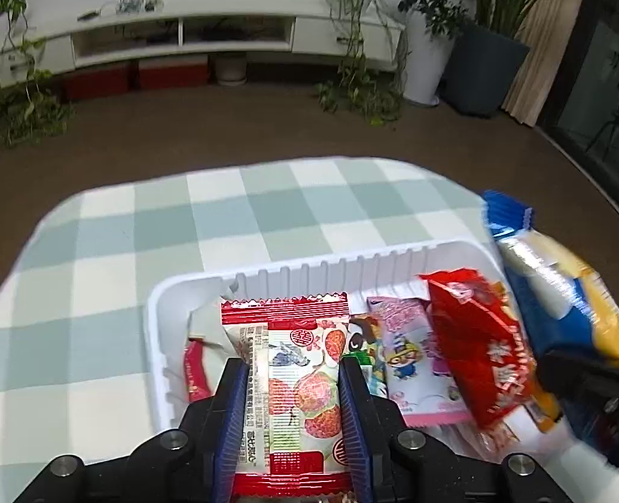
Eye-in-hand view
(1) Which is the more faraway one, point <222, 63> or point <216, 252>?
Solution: Point <222, 63> is the farther one.
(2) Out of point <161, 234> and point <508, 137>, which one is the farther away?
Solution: I'd go with point <508, 137>.
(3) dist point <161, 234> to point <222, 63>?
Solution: Straight line: 1600 mm.
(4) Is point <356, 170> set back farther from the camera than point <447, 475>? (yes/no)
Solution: Yes.
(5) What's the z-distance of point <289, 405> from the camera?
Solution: Point <289, 405> sits about 110 mm away.
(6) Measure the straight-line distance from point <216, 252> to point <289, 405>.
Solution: It comes to 205 mm.
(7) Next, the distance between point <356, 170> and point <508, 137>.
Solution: They're about 1902 mm apart.
